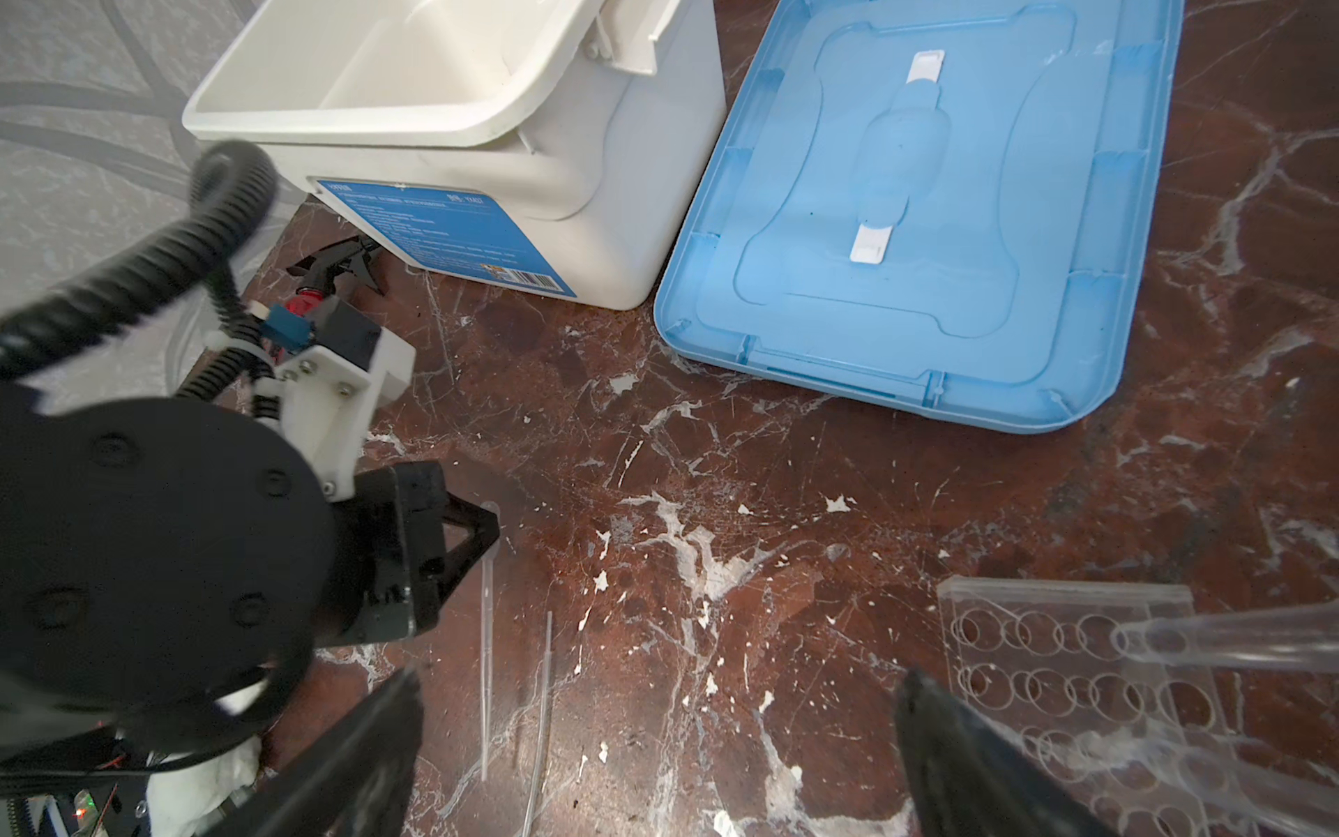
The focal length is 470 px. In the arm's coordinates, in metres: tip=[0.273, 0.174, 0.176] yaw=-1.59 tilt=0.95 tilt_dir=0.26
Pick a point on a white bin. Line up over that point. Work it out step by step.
White bin: at (504, 132)
Spot straight below the gripper: (767, 665)
Gap right in the picture ≈ -0.062 m
Gap up in the picture ≈ 0.186 m
Picture right, in the arm's axes = (cos(yaw), sin(yaw)) = (cos(-1.59), sin(-1.59)) = (-0.019, -1.000)
Picture up, in the arm's axes = (-sin(yaw), cos(yaw)) = (1.000, -0.019)
Move = gap right * picture right + gap up * picture up = -0.062 * (-0.019, -1.000) + 0.186 * (1.000, -0.019) = (0.187, 0.058) m
New position = tip + move = (0.273, 0.174) + (0.187, 0.058) = (0.460, 0.232) m
Distance to move = sqrt(0.187^2 + 0.058^2) = 0.196 m
Lined up before moving (within 0.02 m)? 0.196 >= 0.02, so no
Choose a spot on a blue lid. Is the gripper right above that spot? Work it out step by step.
Blue lid: at (909, 257)
Spot straight below the gripper: (767, 665)
Gap right in the picture ≈ 0.107 m
Gap up in the picture ≈ 0.207 m
Picture right, in the arm's axes = (cos(yaw), sin(yaw)) = (cos(-1.59), sin(-1.59)) = (-0.019, -1.000)
Picture up, in the arm's axes = (-sin(yaw), cos(yaw)) = (1.000, -0.019)
Move = gap right * picture right + gap up * picture up = 0.107 * (-0.019, -1.000) + 0.207 * (1.000, -0.019) = (0.205, -0.111) m
New position = tip + move = (0.273, 0.174) + (0.205, -0.111) = (0.478, 0.063) m
Distance to move = sqrt(0.205^2 + (-0.111)^2) = 0.233 m
Lined up (within 0.02 m)? 0.233 >= 0.02, so no
